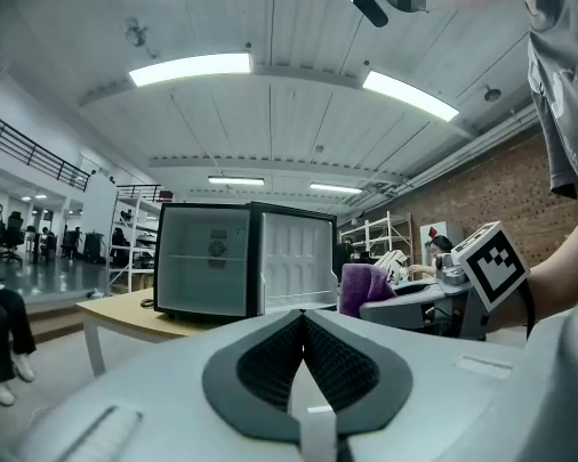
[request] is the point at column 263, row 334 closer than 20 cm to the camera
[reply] Yes
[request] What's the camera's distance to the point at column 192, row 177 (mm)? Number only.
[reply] 3615
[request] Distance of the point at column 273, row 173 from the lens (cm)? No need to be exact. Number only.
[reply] 347
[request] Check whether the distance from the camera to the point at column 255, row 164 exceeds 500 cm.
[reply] No
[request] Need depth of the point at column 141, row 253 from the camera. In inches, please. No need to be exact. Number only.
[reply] 113
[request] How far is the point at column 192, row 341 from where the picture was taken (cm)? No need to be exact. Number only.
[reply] 7
